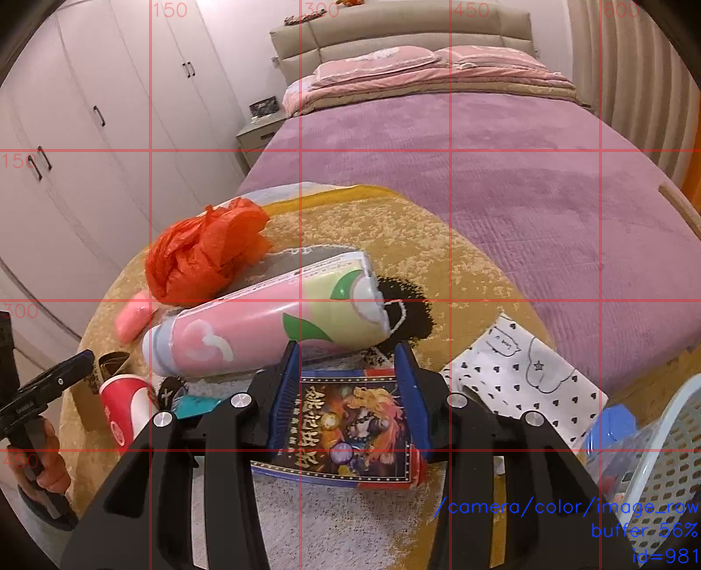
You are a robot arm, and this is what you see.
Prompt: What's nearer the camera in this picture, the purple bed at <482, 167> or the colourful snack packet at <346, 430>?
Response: the colourful snack packet

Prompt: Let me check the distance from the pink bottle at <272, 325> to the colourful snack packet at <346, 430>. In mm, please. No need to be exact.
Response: 60 mm

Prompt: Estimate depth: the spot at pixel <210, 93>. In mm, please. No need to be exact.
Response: 1379 mm

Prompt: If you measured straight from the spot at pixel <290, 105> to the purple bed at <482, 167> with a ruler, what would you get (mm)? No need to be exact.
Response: 1109 mm

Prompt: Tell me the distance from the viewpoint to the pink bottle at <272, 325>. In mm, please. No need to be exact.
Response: 121 mm

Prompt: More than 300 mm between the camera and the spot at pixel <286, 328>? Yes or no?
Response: no

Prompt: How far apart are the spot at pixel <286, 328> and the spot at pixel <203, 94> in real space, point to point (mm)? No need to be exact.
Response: 2046 mm

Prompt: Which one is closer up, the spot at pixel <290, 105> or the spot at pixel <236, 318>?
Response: the spot at pixel <236, 318>

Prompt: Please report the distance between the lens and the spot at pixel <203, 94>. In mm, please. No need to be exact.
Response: 1302 mm

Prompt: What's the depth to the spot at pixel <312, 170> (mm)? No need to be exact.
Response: 715 mm

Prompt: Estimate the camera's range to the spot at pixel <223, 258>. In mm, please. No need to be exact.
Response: 185 mm

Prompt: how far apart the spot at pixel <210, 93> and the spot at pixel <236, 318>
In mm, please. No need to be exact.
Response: 2110 mm

